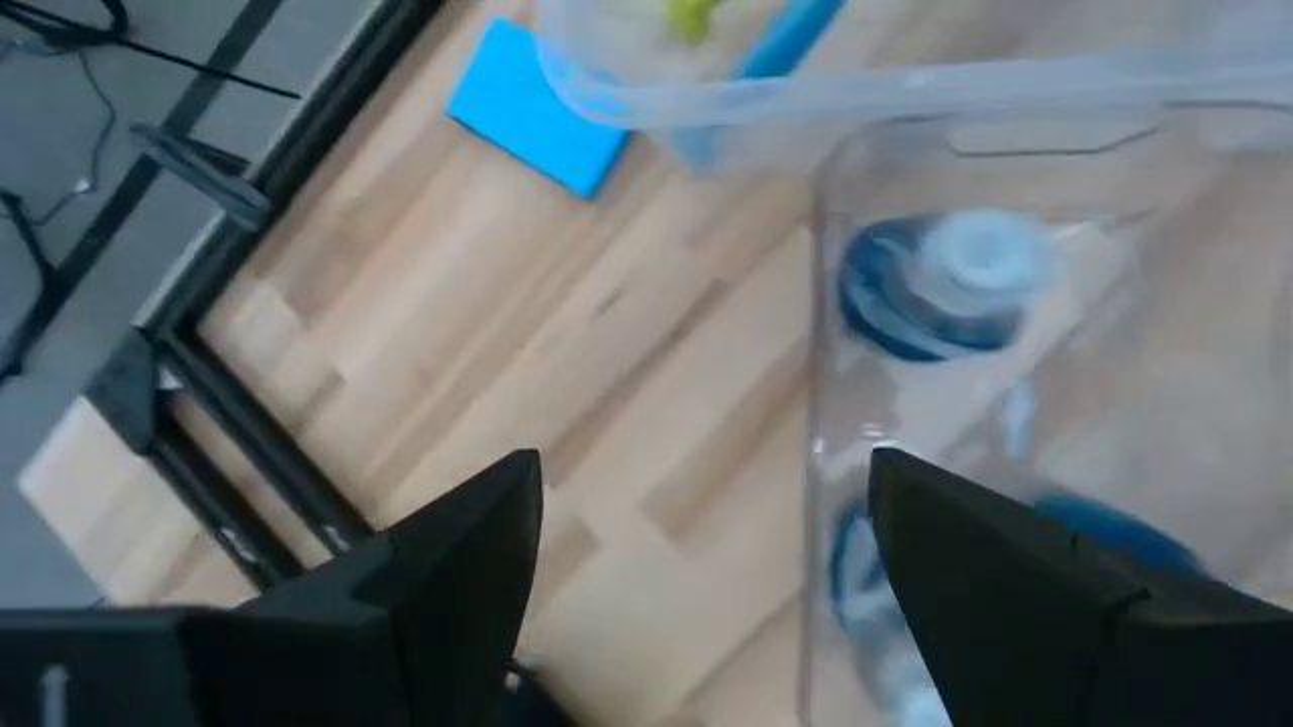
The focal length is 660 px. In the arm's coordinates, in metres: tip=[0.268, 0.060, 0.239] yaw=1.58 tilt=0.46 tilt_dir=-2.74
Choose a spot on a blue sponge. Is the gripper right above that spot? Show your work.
Blue sponge: pixel (506, 104)
Where the gripper would land: (757, 437)
Gap right in the picture ≈ -0.138 m
Gap up in the picture ≈ 0.189 m
Picture right, in the arm's axes = (cos(yaw), sin(yaw)) = (cos(1.58), sin(1.58)) = (-0.009, 1.000)
Picture up, in the arm's axes = (-sin(yaw), cos(yaw)) = (-1.000, -0.009)
Move = gap right × picture right + gap up × picture up = -0.138 × (-0.009, 1.000) + 0.189 × (-1.000, -0.009) = (-0.188, -0.140) m
Target = tip + move = (0.268, 0.060) + (-0.188, -0.140) = (0.080, -0.080) m
Distance to move = √((-0.188)² + (-0.140)²) = 0.234 m
Lined up (within 0.02 m)? 0.234 ≥ 0.02, so no
